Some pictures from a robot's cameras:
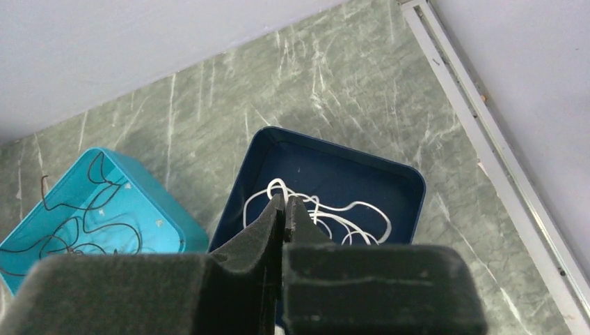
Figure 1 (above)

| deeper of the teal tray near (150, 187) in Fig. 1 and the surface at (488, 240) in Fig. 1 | teal tray near (150, 187) in Fig. 1 |
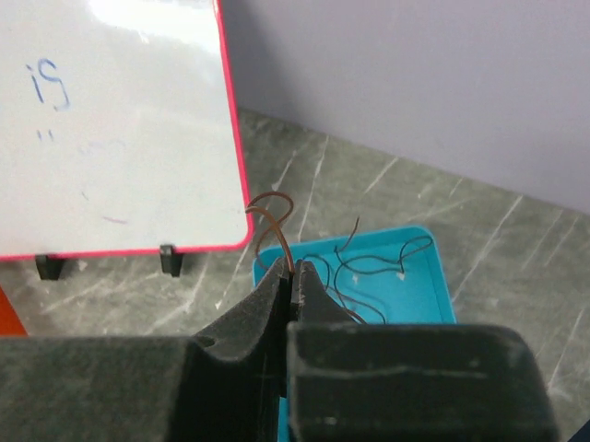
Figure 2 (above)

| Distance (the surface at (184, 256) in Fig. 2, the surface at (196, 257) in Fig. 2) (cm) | 1.5 |
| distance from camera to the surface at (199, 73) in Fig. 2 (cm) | 37.9 |
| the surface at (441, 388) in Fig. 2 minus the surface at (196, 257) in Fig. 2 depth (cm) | -44.5 |
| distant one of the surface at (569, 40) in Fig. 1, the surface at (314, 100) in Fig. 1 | surface at (314, 100) in Fig. 1 |
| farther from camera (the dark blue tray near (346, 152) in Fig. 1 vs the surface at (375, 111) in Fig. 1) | surface at (375, 111) in Fig. 1 |
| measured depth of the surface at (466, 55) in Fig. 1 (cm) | 38.9 |
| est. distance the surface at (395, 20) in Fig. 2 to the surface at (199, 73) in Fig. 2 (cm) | 18.3 |
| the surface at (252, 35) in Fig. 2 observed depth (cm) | 42.4 |
